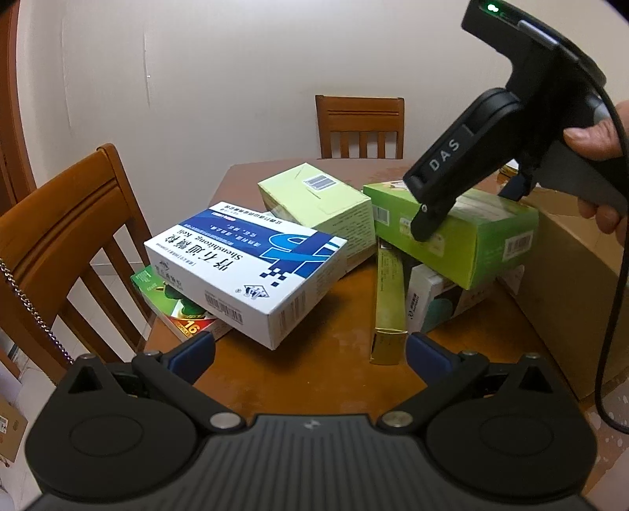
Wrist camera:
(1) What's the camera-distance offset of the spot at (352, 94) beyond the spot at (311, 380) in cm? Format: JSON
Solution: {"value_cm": 86.4}
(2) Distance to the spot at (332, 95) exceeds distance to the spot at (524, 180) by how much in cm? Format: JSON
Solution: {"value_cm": 88.0}
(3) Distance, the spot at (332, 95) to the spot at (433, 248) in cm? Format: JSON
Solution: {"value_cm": 110.2}
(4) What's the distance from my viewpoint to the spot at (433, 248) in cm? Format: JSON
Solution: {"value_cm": 21.0}
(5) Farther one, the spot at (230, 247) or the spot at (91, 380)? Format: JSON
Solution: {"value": "spot at (230, 247)"}
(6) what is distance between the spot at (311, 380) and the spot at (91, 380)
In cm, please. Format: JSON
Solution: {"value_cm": 16.4}
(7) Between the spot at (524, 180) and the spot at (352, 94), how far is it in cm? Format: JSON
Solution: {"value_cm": 108.4}
